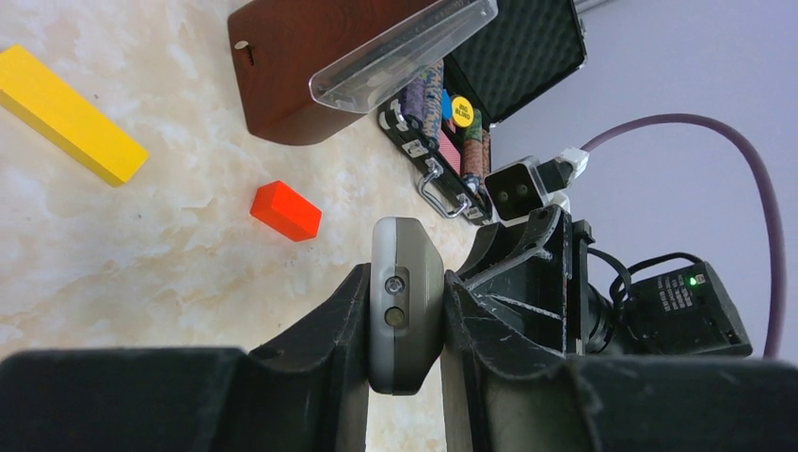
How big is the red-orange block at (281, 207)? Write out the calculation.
True size ≈ 5.7 cm
Endpoints: (256, 191), (318, 230)
Size in pixels = √((318 − 256)² + (230 − 191)²) = 73 px
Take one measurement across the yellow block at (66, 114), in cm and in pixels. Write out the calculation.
True size ≈ 2.7 cm
Endpoints: (47, 138), (81, 97)
Size in pixels = √((81 − 47)² + (138 − 97)²) = 53 px
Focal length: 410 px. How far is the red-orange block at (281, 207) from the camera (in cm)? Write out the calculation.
Depth = focal length × true size ÷ size in pixels = 410 × 5.7 ÷ 73 = 32.0 cm
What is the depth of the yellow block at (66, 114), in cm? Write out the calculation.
Depth = focal length × true size ÷ size in pixels = 410 × 2.7 ÷ 53 = 20.9 cm
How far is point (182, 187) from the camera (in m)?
0.270
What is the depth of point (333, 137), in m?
0.422
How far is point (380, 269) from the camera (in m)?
0.108
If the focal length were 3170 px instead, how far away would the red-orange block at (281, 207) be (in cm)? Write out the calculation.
Depth = focal length × true size ÷ size in pixels = 3170 × 5.7 ÷ 73 = 247.5 cm
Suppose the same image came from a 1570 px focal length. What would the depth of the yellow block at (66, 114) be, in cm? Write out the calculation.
Depth = focal length × true size ÷ size in pixels = 1570 × 2.7 ÷ 53 = 80.0 cm
